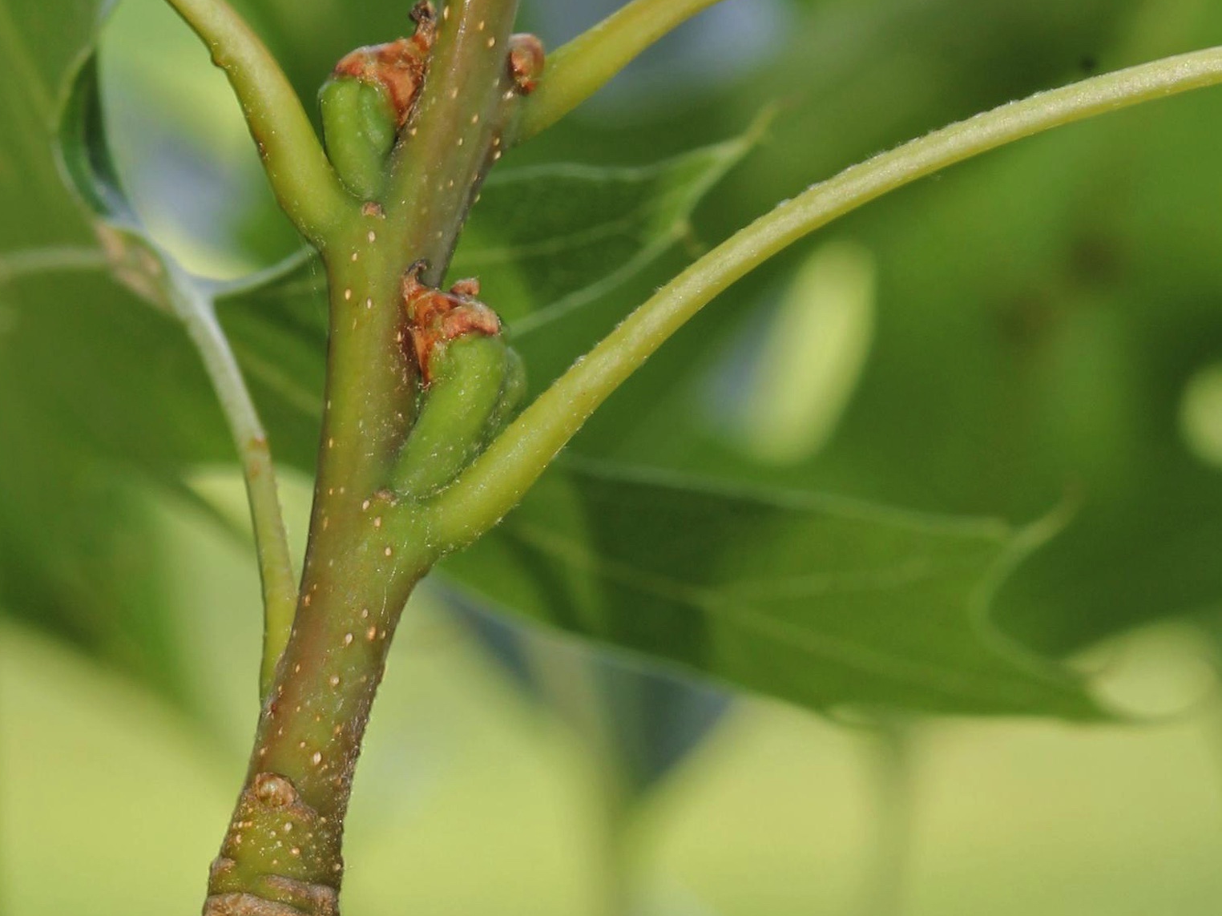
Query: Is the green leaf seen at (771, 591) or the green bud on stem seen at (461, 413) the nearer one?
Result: The green bud on stem
